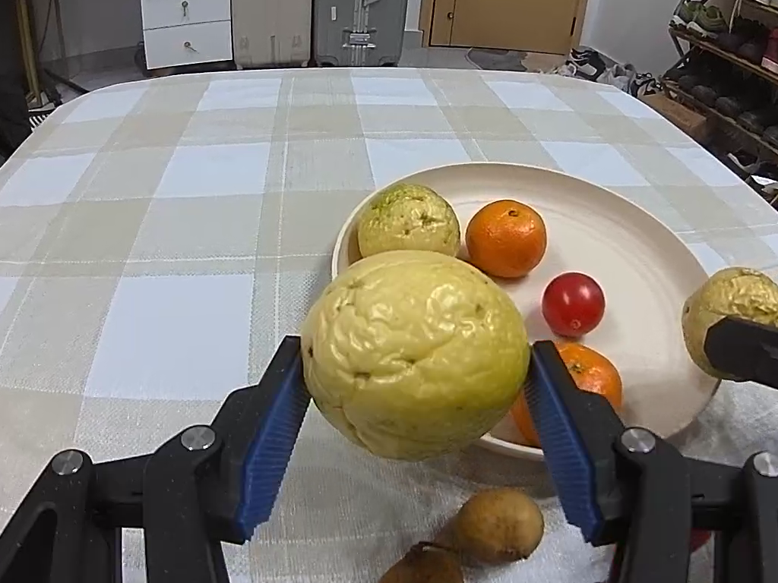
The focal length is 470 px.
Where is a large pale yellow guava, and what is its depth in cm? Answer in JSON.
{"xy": [415, 353], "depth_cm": 9.4}
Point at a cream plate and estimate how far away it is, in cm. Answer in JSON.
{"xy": [644, 236], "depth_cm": 29.1}
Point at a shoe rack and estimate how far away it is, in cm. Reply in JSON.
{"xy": [757, 0], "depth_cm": 121.9}
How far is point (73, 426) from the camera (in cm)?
16.1
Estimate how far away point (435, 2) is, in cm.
189.2
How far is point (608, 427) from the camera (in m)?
0.078
